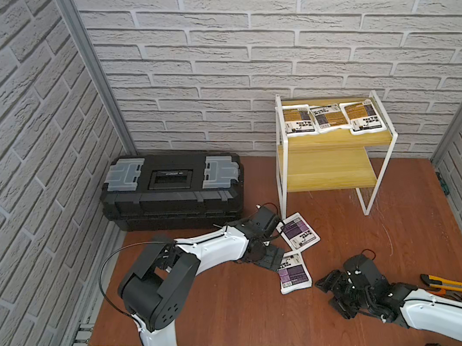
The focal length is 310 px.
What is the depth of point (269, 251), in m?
0.86
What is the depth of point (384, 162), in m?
0.87
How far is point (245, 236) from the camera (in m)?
0.67
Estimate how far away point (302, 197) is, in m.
1.12
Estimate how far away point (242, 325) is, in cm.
84.8
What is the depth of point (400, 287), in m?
0.66
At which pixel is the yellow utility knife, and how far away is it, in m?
(430, 280), 0.907 m
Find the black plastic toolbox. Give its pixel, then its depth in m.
(140, 191), 0.904 m
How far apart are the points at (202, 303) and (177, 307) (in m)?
0.40
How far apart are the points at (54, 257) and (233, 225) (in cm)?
49.0
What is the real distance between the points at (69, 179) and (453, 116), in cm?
124.3
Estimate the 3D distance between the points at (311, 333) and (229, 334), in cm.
21.9
